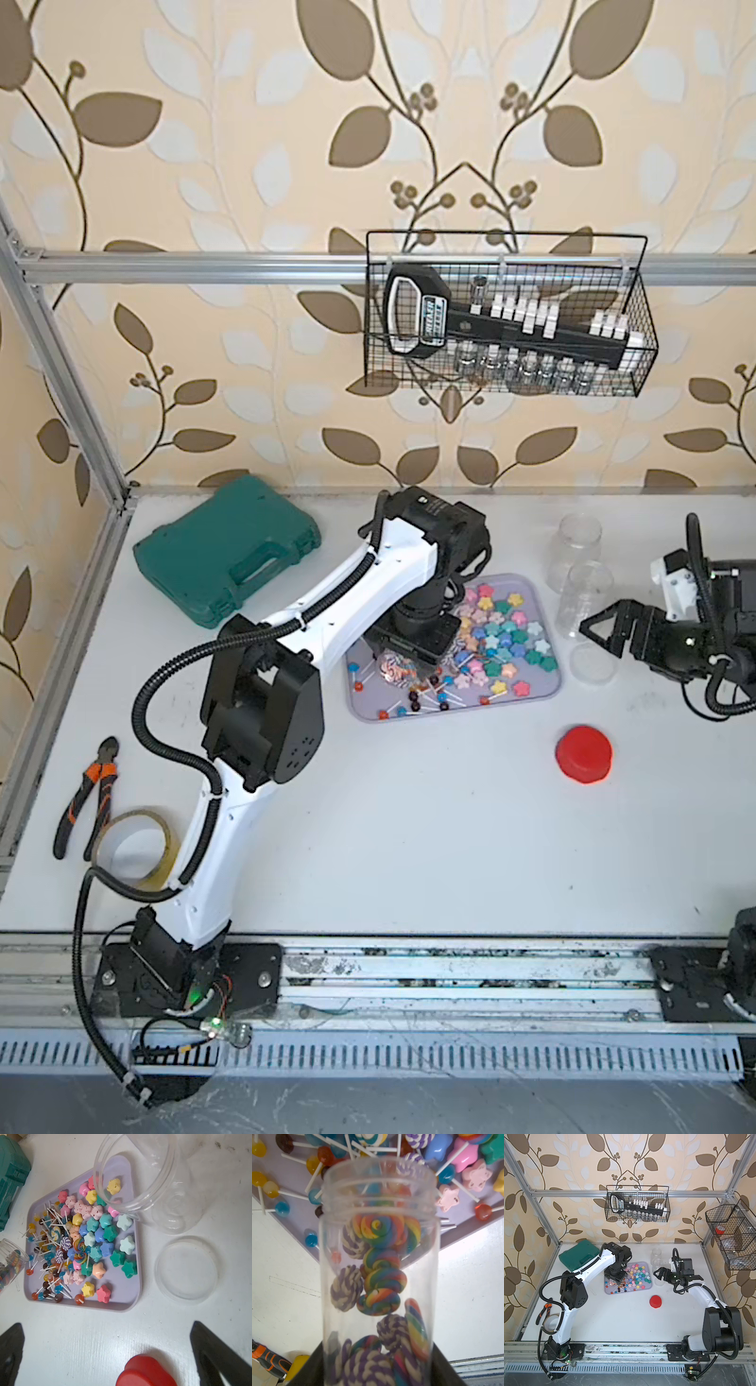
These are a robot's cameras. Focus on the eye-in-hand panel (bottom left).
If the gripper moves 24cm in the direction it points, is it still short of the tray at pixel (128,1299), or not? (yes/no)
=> no
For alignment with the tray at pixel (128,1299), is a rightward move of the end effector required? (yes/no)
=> yes
